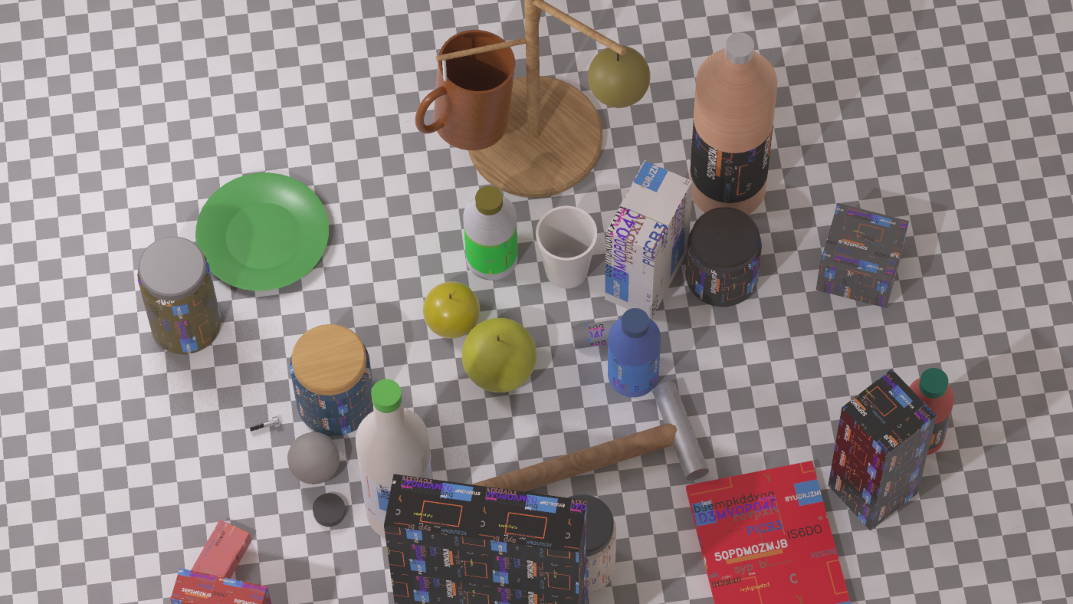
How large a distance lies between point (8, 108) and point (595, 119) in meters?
0.681

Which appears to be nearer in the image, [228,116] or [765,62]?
[765,62]

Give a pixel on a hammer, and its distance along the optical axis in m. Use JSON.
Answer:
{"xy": [618, 450], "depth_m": 3.514}

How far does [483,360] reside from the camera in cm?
351.6

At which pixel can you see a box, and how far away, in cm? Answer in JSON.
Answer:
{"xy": [881, 449], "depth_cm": 331.6}

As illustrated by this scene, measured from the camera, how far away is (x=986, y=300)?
3.618 metres

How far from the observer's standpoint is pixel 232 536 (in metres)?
3.475

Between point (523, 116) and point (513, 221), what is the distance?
20.4cm

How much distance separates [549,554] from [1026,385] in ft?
2.210

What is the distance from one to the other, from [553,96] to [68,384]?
647 mm

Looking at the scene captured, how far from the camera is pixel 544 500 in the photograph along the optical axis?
319.3cm

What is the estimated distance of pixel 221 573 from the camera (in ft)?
11.339

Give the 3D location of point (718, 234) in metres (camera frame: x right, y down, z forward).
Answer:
(0.200, -0.074, 3.549)

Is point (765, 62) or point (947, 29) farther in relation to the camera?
point (947, 29)

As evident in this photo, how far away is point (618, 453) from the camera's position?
3514 mm

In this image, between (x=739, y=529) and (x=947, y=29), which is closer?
(x=739, y=529)

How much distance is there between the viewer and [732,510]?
349.5 cm

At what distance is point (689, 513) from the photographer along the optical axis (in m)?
3.507

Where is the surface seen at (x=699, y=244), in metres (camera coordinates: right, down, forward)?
(0.179, -0.064, 3.544)
